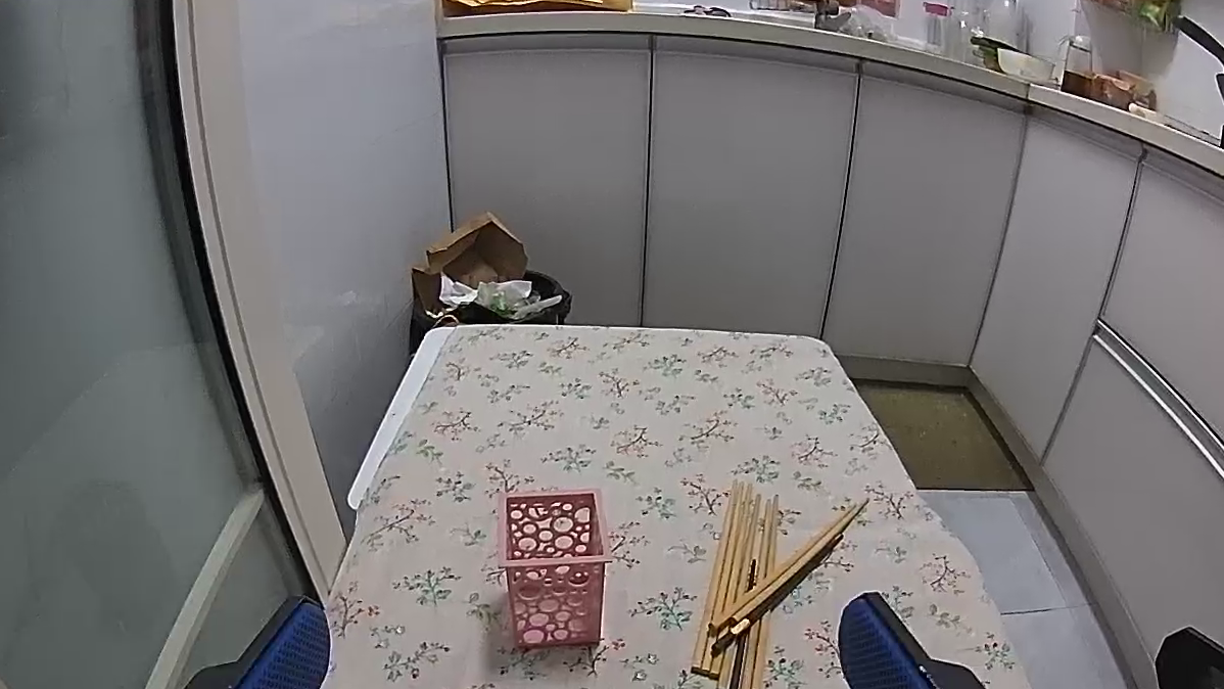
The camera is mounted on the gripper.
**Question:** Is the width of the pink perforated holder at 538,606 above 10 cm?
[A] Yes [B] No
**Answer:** B

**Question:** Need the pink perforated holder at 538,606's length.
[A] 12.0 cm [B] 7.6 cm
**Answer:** A

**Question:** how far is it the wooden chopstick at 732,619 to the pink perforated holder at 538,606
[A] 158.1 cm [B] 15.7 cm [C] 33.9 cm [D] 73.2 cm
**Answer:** B

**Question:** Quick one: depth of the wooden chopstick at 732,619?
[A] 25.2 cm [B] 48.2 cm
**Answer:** B

